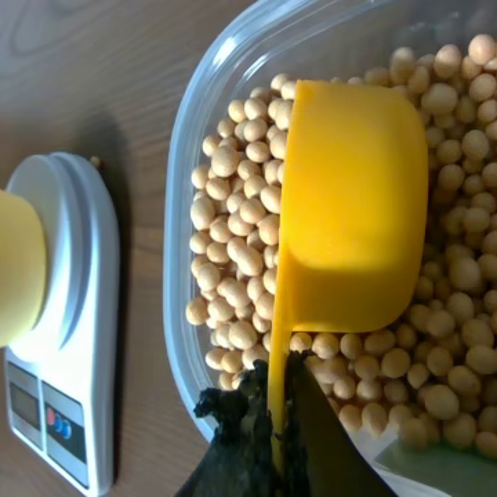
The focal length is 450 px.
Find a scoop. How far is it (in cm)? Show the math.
Pixel: (355, 192)
Edge pixels: (279, 255), (419, 267)
Size in pixels = sqrt((419 - 279)^2 + (267 - 255)^2) = 141 px
Real size: about 3.1 cm
Distance = focal length * real size / size in pixels = 450 * 3.1 / 141 = 9.9 cm
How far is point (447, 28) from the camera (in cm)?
10.4
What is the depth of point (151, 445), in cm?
25.8
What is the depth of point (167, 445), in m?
0.25
